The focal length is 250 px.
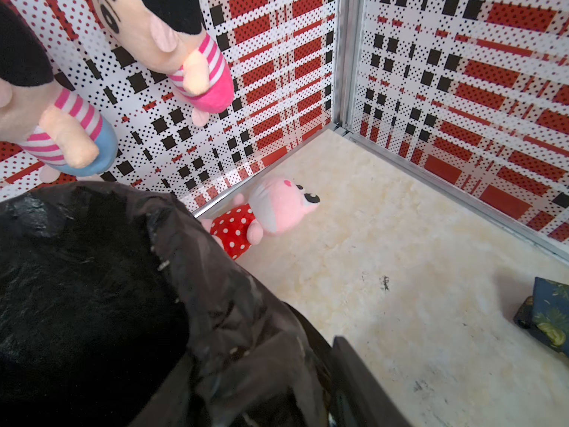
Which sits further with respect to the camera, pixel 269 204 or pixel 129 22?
pixel 269 204

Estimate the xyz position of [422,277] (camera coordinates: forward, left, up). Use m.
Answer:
(0.397, -0.208, -0.090)

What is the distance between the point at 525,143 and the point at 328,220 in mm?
320

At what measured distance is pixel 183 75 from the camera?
26.9cm

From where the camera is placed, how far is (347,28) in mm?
505

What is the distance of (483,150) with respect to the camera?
46.3cm

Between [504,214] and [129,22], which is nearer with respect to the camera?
[129,22]

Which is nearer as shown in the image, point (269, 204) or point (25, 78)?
point (25, 78)

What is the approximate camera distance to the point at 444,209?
0.462 metres

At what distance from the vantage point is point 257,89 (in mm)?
473

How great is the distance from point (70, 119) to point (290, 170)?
38.7 centimetres

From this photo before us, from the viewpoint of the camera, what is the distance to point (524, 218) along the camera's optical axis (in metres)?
0.475

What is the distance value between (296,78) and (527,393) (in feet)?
1.844

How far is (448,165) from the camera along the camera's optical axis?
0.527 meters

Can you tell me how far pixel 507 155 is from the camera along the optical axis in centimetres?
44.1

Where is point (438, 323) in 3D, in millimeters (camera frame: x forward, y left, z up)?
(361, -210, -141)

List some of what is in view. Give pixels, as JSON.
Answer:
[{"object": "black trash bag", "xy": [256, 386]}]

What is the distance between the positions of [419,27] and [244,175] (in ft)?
1.335
